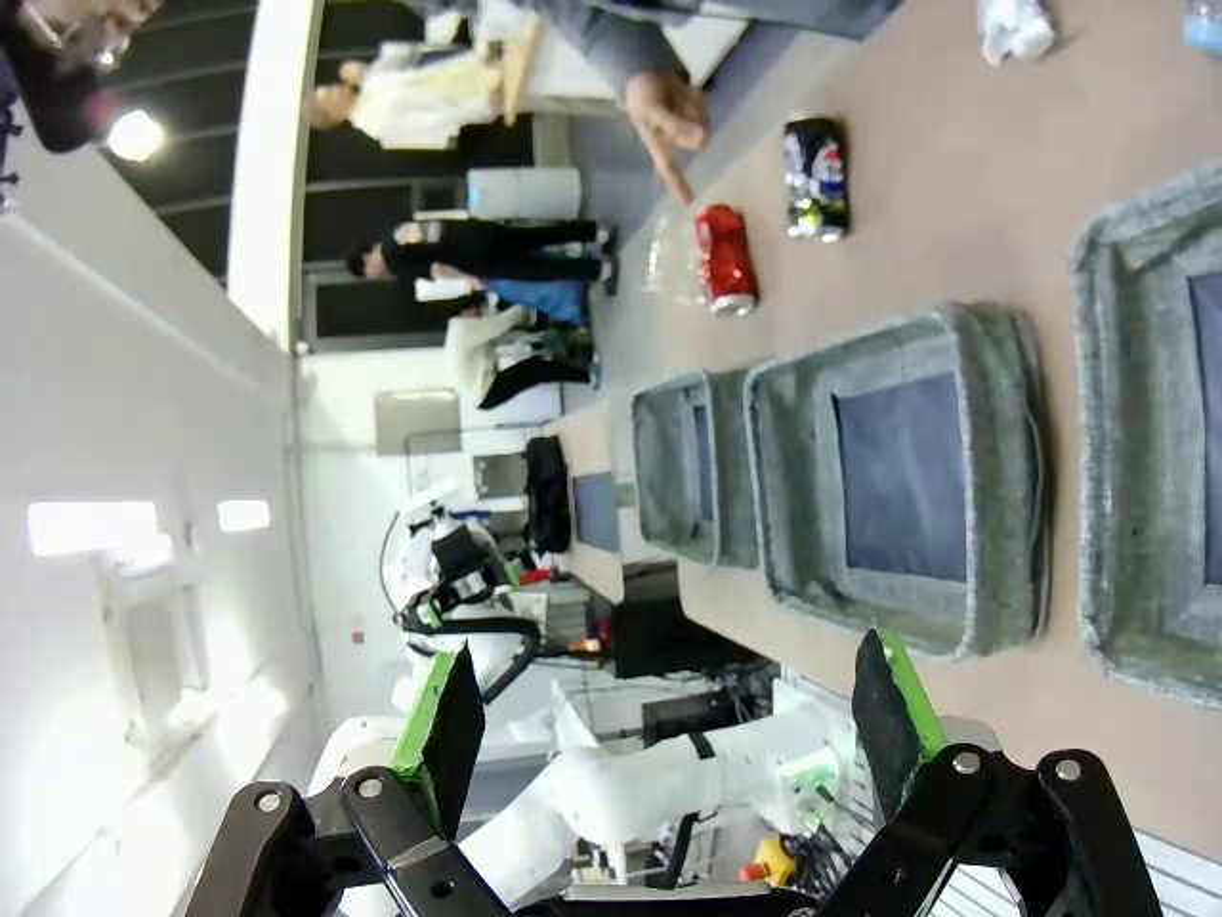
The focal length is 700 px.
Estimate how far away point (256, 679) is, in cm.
376.1
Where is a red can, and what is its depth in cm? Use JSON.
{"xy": [728, 276], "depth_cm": 76.2}
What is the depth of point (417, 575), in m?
0.838
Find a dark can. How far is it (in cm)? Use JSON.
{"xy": [816, 182], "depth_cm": 56.7}
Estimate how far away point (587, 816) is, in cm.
81.0
